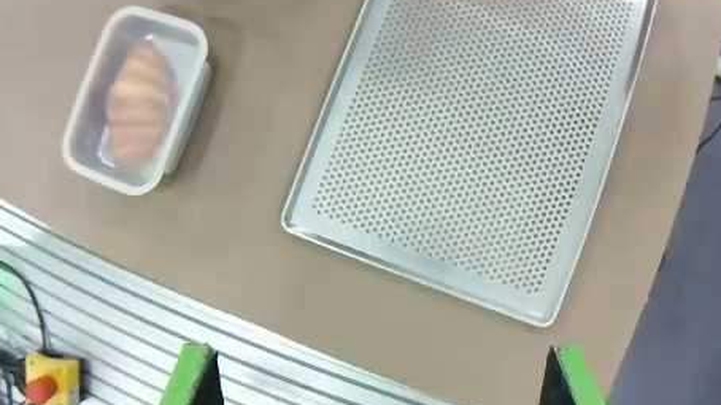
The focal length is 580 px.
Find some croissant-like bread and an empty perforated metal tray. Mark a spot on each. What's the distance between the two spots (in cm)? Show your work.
Croissant-like bread: pixel (140, 91), depth ≈ 58.5 cm
Empty perforated metal tray: pixel (480, 105), depth ≈ 60.0 cm
Difference in the image plane ≈ 36.8 cm
Depth difference = 60.0 - 58.5 = 1.5 cm
Distance = sqrt(difference in the image plane^2 + depth difference^2) = sqrt(36.8^2 + 1.5^2) = 36.8 cm
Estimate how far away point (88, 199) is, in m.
0.626
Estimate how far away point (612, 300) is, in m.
0.583
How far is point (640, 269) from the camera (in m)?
0.582
